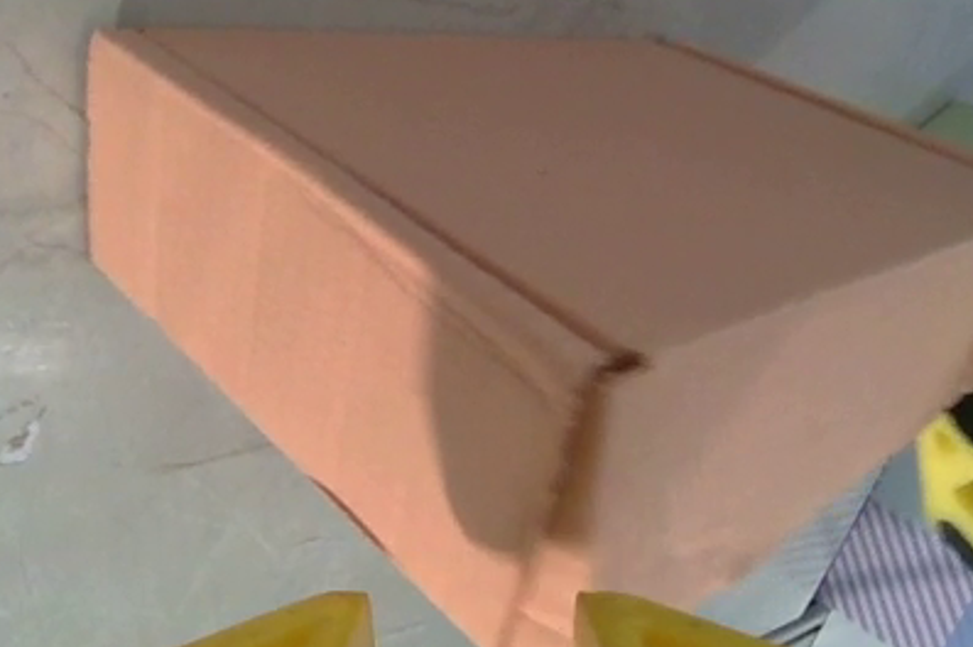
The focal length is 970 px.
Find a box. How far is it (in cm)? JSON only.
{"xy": [582, 307], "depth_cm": 9.8}
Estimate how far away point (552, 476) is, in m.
0.09
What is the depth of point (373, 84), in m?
0.15
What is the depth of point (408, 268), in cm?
10.2
